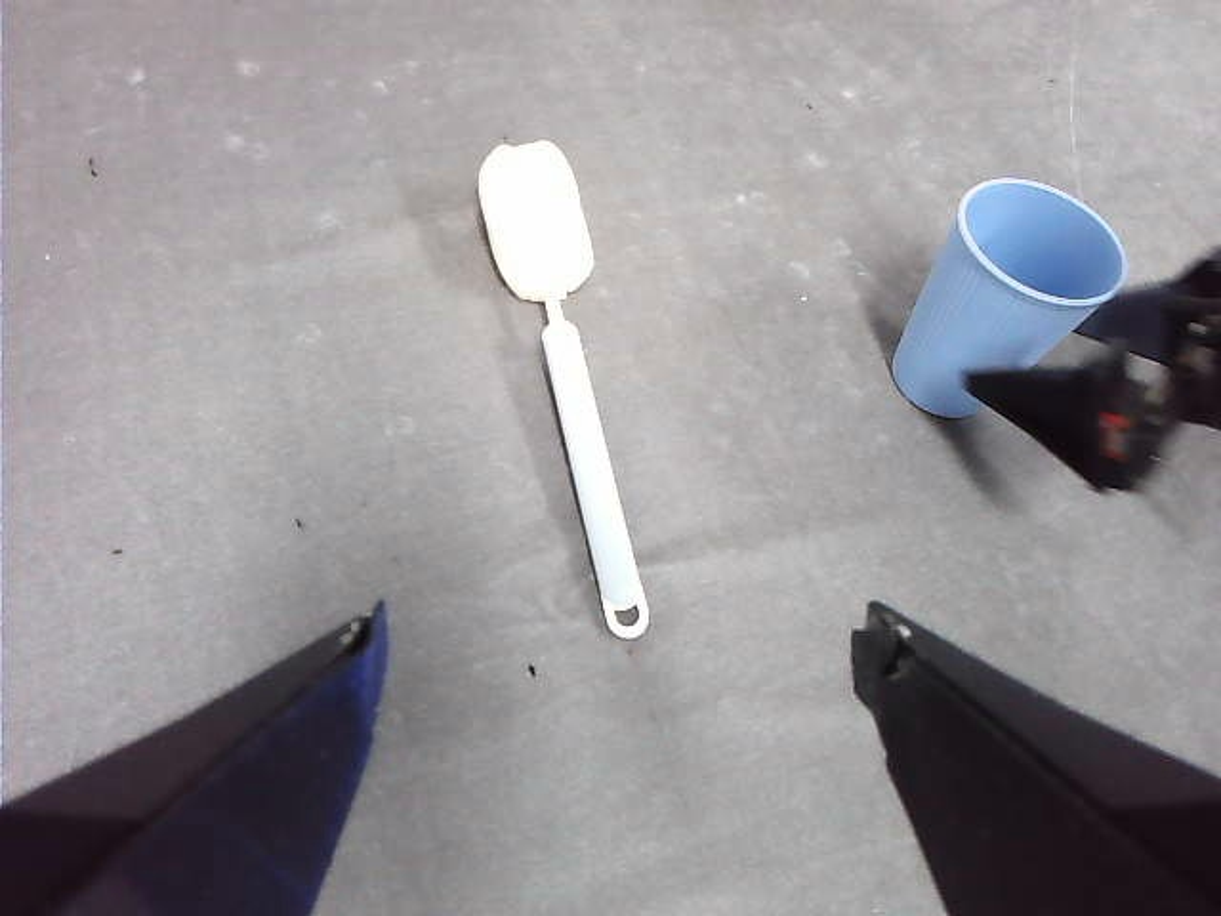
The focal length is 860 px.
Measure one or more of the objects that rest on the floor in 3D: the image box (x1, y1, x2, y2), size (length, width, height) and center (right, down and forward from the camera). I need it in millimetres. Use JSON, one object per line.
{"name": "white spatula", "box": [479, 141, 649, 639], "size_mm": [259, 50, 53], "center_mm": [-14, -45, 426]}

